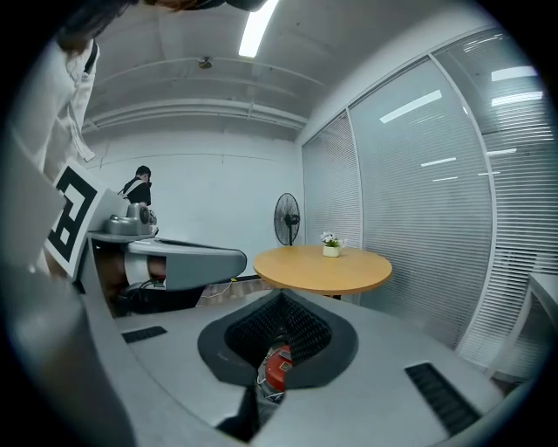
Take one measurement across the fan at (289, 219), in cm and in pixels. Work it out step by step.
Actual span ~ 39.5 cm
Endpoints: (274, 219), (299, 219)
Span in the image = 299 - 274 = 25 px
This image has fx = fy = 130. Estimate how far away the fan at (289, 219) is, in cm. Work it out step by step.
Distance = focal length * actual span / span in the image = 130 * 39.5 / 25 = 205.4 cm
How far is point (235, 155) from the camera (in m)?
2.02
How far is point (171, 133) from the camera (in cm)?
154.7
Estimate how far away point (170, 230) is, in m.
1.65
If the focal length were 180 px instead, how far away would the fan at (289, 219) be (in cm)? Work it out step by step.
Distance = focal length * actual span / span in the image = 180 * 39.5 / 25 = 284.4 cm
